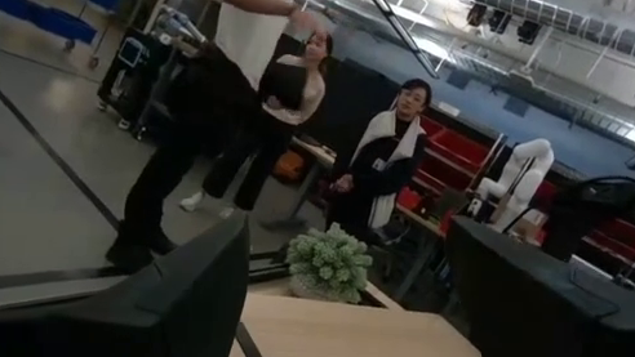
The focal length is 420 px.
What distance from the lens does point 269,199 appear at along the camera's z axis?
16.286ft

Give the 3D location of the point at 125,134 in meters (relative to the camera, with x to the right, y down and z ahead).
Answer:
(-2.058, -0.473, 4.461)

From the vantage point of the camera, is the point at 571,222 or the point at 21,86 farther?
the point at 21,86

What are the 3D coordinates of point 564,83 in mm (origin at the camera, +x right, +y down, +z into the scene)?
(2669, -1033, 4441)

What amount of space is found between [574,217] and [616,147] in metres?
4.69

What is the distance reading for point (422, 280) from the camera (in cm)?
369.4

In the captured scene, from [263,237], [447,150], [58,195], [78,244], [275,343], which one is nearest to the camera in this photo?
[275,343]

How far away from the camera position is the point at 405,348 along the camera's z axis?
16.75 inches

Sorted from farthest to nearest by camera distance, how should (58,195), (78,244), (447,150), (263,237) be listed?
(447,150), (263,237), (58,195), (78,244)

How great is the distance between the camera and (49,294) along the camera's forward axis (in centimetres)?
183.7

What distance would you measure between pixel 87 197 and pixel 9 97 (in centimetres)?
172.9

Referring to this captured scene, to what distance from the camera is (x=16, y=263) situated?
74.76 inches

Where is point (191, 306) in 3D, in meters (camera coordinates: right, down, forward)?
(-0.020, 0.020, 0.067)

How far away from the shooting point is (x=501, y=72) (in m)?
4.82

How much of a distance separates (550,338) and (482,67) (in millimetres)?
5374

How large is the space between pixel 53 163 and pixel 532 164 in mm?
3415

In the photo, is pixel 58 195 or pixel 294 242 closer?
pixel 294 242

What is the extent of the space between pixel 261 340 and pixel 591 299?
282 millimetres

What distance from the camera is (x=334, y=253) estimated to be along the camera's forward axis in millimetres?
719

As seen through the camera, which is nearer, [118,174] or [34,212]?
[34,212]

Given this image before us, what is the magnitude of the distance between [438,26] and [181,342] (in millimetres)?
5578

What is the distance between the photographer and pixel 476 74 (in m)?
5.00

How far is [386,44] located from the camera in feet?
17.82
